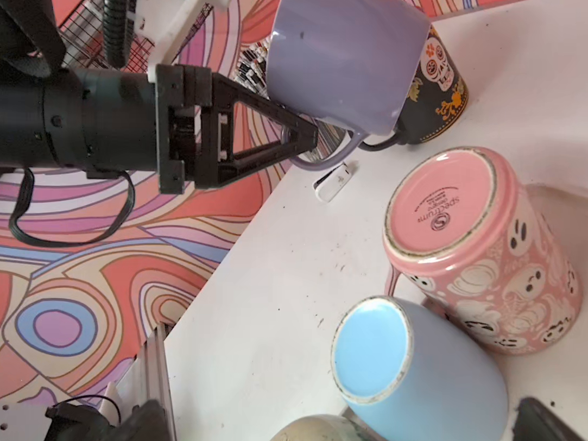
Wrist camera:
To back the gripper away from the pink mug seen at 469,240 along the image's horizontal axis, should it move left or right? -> left
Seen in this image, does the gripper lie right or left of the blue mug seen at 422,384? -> left
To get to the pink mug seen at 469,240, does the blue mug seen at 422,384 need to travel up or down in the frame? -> up
